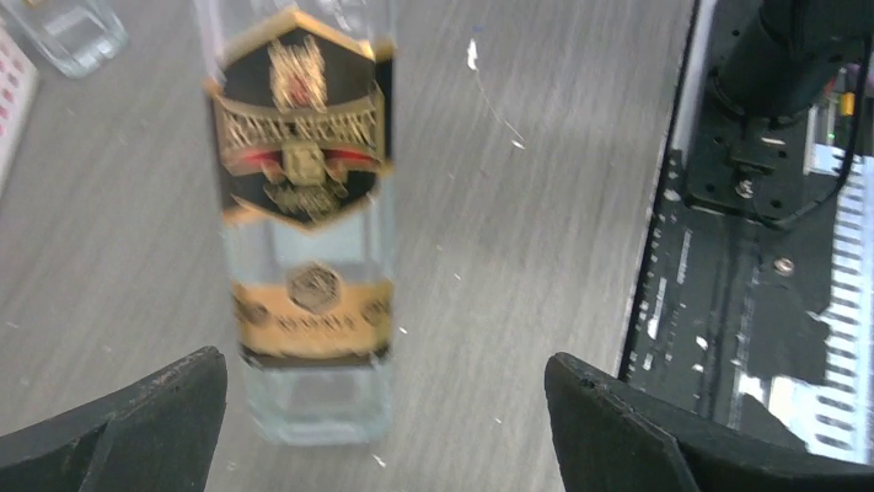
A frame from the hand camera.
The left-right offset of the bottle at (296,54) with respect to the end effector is 2.9 centimetres left.
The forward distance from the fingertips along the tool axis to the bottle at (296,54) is 9.2 centimetres.
